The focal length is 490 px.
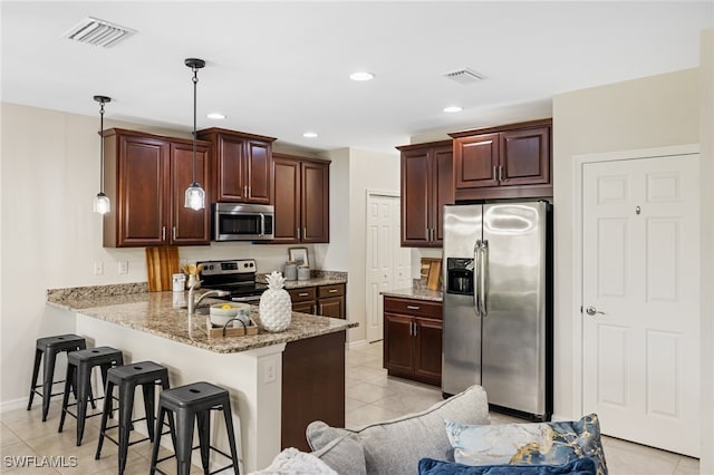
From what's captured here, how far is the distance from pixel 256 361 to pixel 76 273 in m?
2.71

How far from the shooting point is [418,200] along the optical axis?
5.21 meters

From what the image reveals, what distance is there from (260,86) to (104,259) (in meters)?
2.36

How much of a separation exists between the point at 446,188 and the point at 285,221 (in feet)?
6.82

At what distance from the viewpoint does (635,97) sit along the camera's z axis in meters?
3.46

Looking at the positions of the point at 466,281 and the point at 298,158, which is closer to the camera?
the point at 466,281

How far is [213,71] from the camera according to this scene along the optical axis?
3332 millimetres

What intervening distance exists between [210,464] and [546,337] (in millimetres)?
2572

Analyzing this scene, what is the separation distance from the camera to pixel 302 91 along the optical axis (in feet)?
12.5

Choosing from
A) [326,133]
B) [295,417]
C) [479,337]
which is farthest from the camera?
[326,133]

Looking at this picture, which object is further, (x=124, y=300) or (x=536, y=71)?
(x=124, y=300)

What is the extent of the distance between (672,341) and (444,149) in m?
2.63

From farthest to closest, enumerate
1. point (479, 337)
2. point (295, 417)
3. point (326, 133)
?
point (326, 133) > point (479, 337) > point (295, 417)

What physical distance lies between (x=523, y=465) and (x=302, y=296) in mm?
4459

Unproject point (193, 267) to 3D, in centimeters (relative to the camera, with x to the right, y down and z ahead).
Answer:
(-162, 29, 489)

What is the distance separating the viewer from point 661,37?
275cm

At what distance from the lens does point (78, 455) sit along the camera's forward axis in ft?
10.9

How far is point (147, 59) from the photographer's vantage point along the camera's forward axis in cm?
310

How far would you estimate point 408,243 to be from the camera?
210 inches

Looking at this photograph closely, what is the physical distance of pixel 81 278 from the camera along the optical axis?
14.9 feet

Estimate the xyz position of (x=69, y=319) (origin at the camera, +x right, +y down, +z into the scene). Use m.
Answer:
(-2.59, 0.74, 4.45)

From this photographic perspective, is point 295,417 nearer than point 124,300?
Yes

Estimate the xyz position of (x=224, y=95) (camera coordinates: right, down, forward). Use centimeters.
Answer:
(-104, -112, 390)
